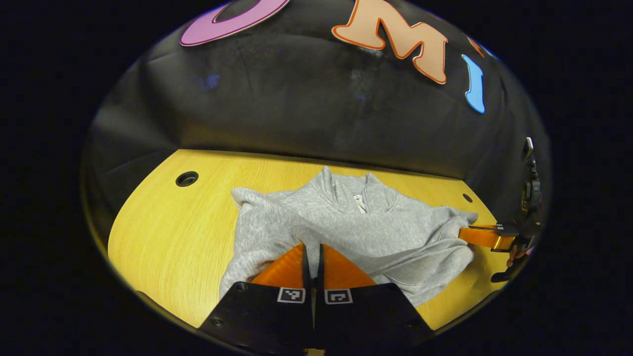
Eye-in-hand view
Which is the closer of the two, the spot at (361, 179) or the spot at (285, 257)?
the spot at (285, 257)
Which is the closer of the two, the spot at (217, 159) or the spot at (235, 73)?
the spot at (235, 73)
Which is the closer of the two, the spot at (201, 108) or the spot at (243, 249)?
the spot at (243, 249)
